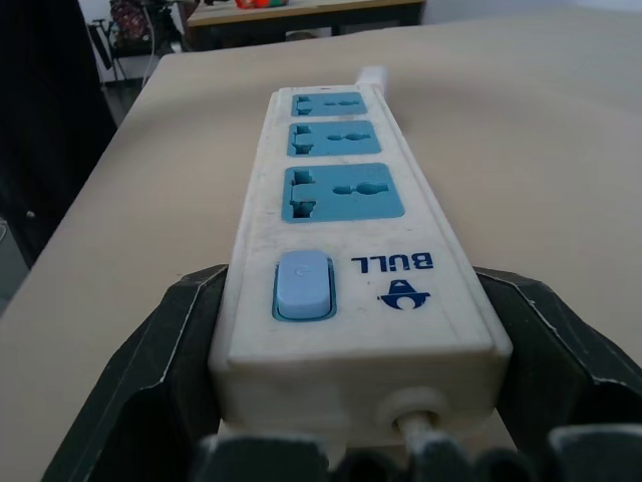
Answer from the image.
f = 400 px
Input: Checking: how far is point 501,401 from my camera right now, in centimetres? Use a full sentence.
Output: From the lens, point 501,401 is about 7.3 cm away.
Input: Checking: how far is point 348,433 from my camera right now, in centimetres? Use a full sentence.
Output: From the lens, point 348,433 is about 7.7 cm away.
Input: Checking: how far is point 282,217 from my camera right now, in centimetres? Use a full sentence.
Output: From the lens, point 282,217 is about 10.1 cm away.
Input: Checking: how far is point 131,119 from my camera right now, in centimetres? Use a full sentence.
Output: From the lens, point 131,119 is about 38.6 cm away.
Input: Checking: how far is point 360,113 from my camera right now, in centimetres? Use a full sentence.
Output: From the lens, point 360,113 is about 16.5 cm away.
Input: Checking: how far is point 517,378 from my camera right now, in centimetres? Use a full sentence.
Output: From the lens, point 517,378 is about 6.9 cm away.
